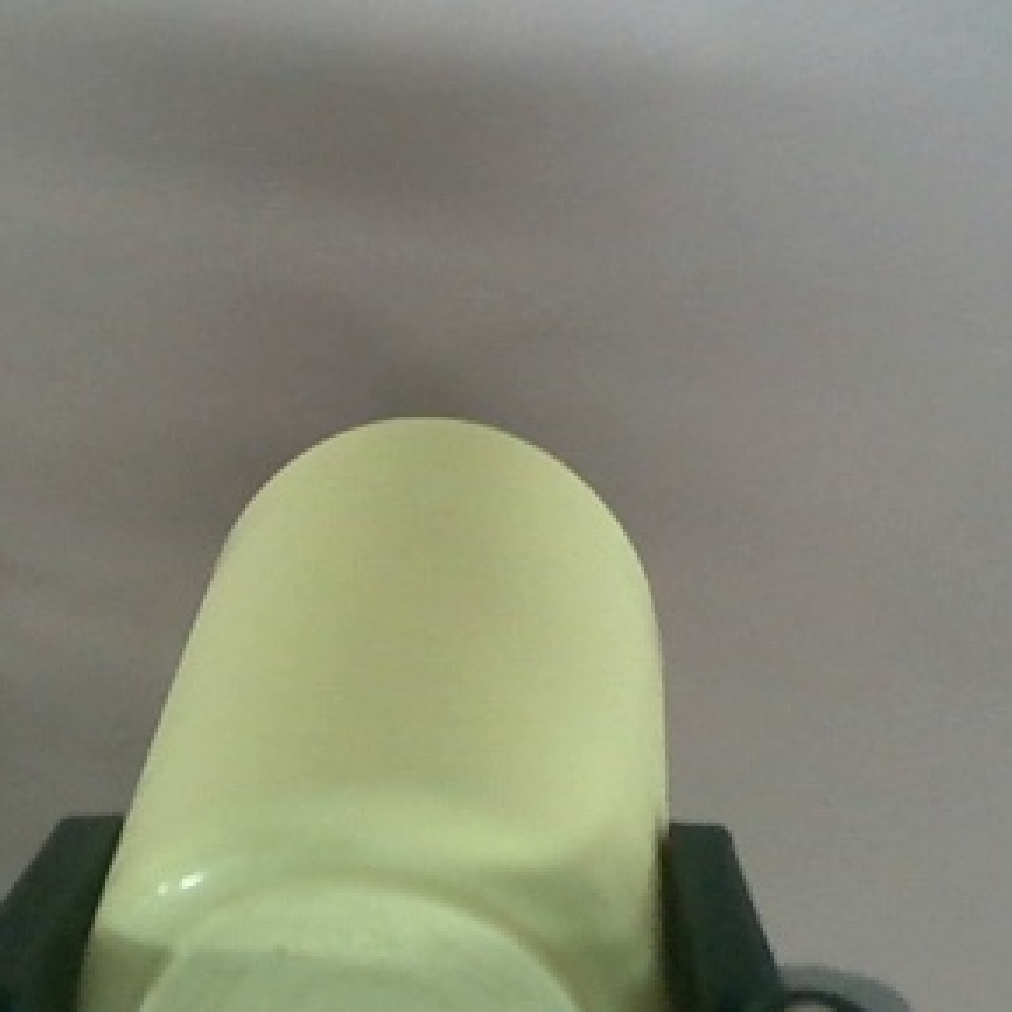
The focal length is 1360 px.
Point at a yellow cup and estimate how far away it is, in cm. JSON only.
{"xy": [369, 992], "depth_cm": 11.7}
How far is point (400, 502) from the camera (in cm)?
17.5
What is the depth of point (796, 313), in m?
0.34
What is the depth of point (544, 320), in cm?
34.0
